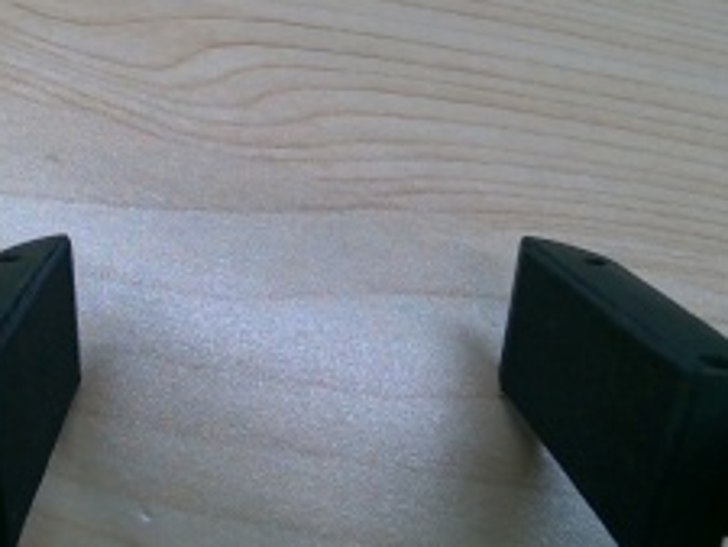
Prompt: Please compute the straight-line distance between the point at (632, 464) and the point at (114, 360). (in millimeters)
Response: About 69 millimeters

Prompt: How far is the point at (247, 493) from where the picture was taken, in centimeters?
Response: About 9.7 centimeters

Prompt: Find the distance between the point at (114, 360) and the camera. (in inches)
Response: About 4.0 inches

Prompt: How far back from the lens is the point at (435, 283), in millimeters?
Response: About 117 millimeters

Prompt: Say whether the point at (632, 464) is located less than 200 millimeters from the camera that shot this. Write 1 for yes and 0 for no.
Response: 1

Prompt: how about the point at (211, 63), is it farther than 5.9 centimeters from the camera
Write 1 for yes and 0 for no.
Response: 1

